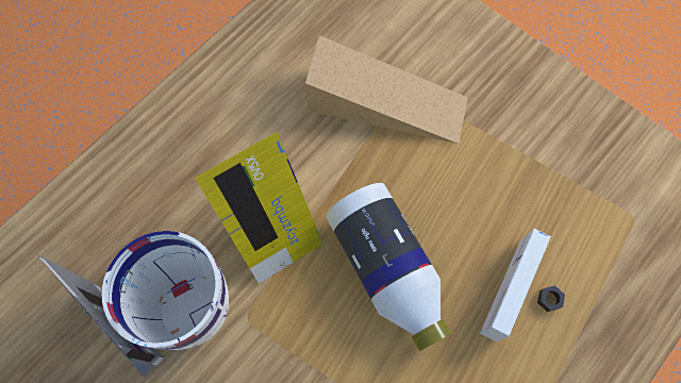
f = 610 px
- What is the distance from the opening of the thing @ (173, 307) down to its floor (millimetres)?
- 100 millimetres
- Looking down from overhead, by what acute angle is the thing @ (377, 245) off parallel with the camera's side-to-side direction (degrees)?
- 62 deg
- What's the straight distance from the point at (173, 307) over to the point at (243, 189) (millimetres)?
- 139 millimetres
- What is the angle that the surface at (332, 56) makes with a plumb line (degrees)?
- 70 deg
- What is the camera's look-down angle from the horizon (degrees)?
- 71 deg
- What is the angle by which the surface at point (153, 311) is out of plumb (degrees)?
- 13 deg
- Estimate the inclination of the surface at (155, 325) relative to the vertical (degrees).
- 12 deg
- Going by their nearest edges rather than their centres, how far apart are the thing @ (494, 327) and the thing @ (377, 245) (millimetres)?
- 30 millimetres
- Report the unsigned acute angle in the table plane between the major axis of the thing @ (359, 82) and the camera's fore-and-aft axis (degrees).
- 77 deg
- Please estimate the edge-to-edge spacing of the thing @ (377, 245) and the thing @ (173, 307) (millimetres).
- 100 millimetres
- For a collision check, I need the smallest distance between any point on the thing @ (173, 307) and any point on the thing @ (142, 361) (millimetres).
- 3 millimetres
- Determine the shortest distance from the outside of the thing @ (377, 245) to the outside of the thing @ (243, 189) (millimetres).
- 11 millimetres
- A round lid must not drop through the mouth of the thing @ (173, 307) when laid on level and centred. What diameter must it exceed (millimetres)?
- 77 millimetres
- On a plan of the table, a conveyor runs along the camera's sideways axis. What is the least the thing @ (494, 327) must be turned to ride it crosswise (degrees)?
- 27 deg
